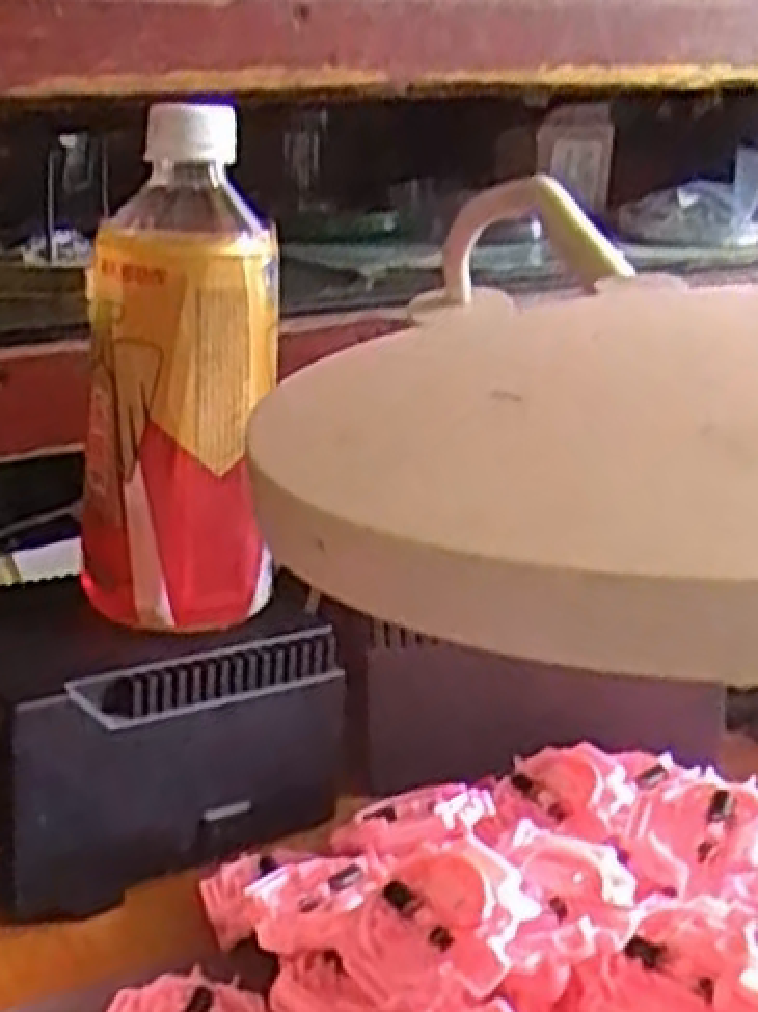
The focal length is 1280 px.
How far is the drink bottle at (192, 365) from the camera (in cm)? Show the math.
Edge pixels: (192, 100), (178, 634)
Physical span ≈ 19.4 cm
Span in pixels = √((192 - 178)² + (634 - 100)²) = 534 px
Distance = focal length · physical span / span in pixels = 1280 · 19.4 / 534 = 46.5 cm
